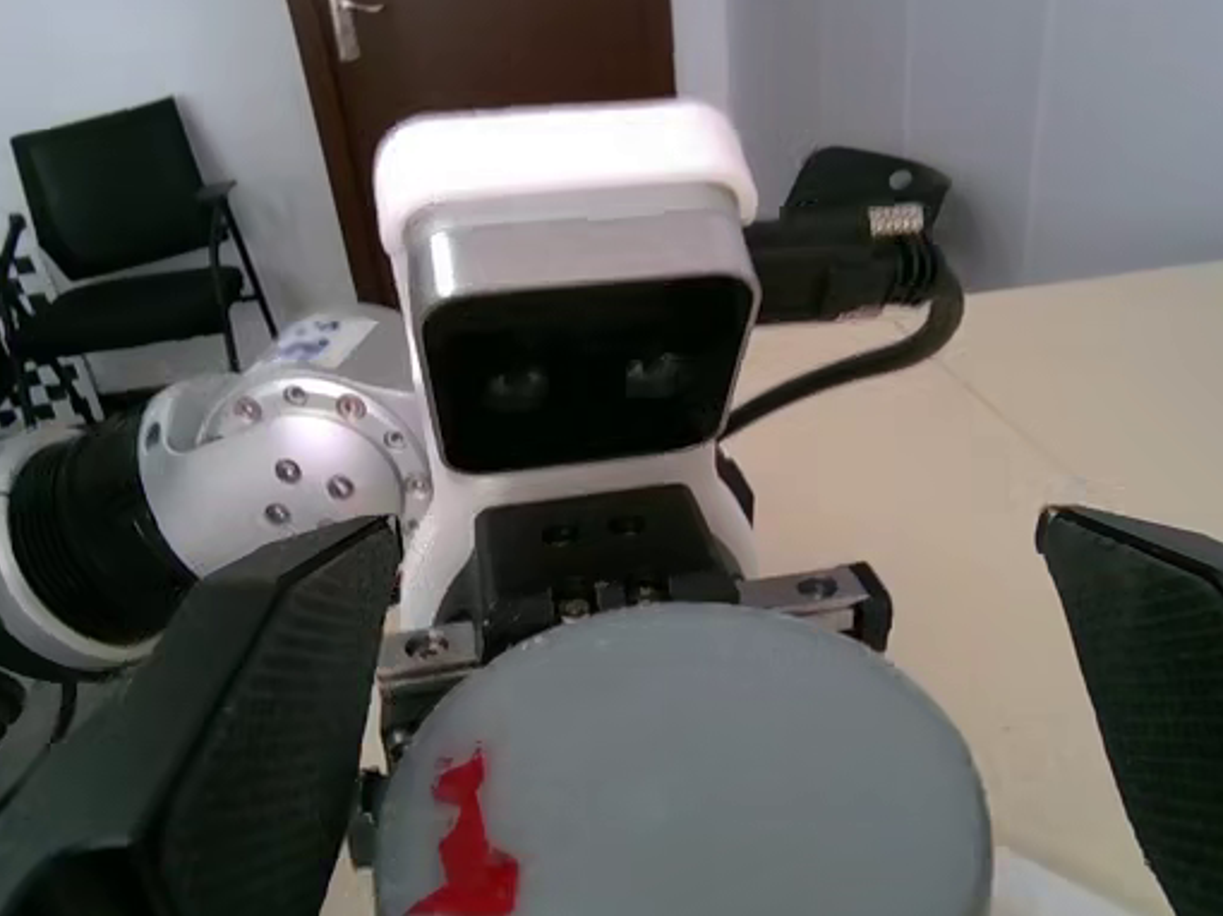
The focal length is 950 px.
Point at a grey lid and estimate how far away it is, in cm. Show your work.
Pixel: (742, 816)
Opposite edges: (382, 827), (986, 827)
Size in pixels = 986 - 382 = 604 px
Actual size ≈ 4.7 cm
Distance = focal length * actual size / size in pixels = 950 * 4.7 / 604 = 7.4 cm
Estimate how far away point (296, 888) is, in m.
0.069
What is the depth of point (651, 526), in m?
0.139
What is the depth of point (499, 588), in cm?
12.8
